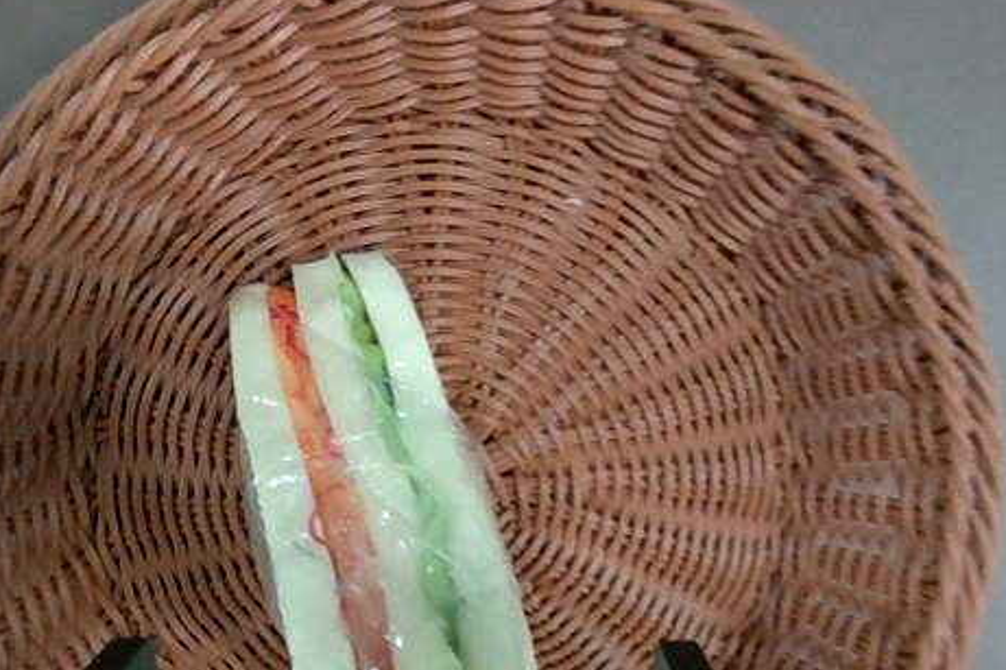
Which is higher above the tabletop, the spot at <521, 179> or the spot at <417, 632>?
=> It's the spot at <417, 632>.
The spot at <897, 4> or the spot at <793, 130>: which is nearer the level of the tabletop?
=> The spot at <897, 4> is lower.
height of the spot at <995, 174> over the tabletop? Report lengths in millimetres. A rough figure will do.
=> Its height is 0mm.
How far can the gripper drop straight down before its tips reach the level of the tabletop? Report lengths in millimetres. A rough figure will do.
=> The drop is 113mm.
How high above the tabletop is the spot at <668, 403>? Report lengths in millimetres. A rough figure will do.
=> Its height is 21mm.
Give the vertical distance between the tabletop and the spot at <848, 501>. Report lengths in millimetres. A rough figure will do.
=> It's 33mm up.
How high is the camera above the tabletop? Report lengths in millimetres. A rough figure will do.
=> The camera is at 270mm.
